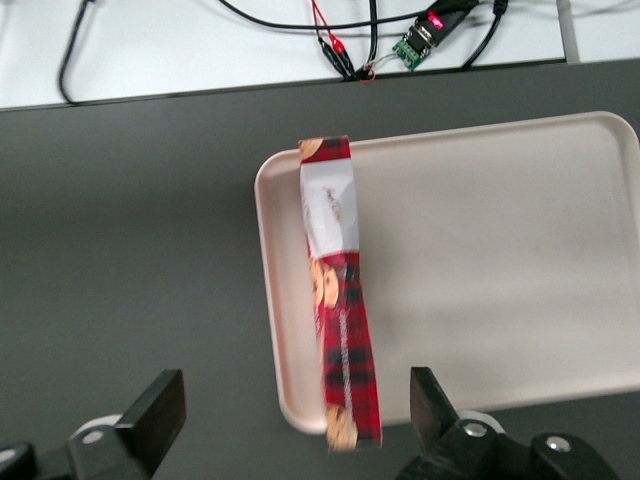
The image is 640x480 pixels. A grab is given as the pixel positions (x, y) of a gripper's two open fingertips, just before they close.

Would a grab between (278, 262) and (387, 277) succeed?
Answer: Yes

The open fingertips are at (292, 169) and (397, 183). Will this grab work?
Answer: No

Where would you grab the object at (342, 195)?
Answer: [[297, 288], [372, 281]]

